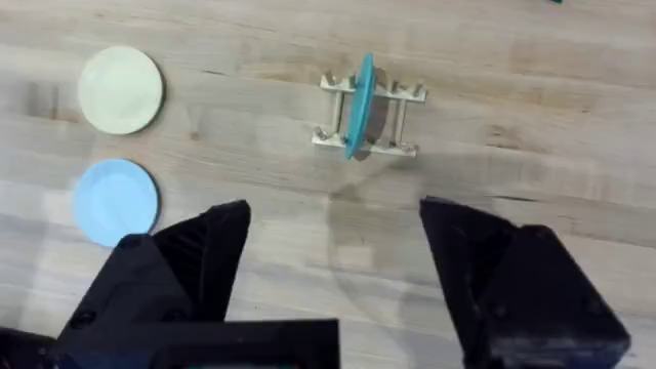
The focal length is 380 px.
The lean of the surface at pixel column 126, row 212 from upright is 88 deg.
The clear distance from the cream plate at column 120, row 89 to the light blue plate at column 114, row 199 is 33 mm.
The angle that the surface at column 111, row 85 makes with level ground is 0 deg.
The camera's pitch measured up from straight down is 6 deg.
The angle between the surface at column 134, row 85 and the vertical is 90 deg.
